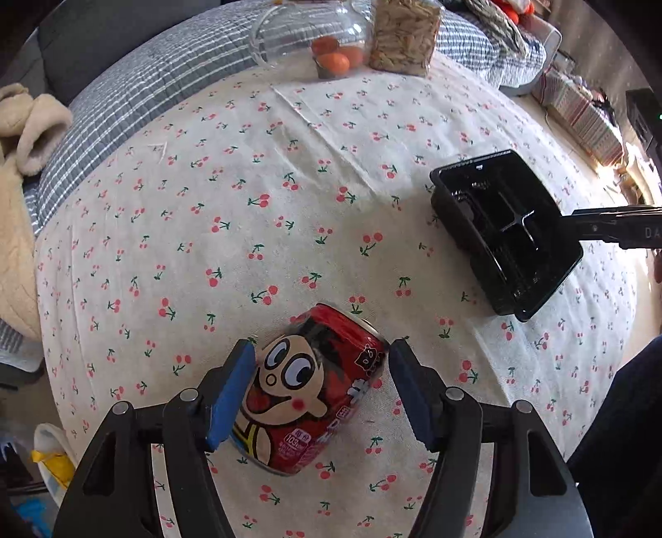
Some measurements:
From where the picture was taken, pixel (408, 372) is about 88 millimeters away.
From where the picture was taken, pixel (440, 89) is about 239 millimeters away.
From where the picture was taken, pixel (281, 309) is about 162 millimeters away.
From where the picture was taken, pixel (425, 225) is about 174 millimeters away.
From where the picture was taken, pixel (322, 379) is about 106 millimeters away.
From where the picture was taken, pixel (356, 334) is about 114 millimeters away.
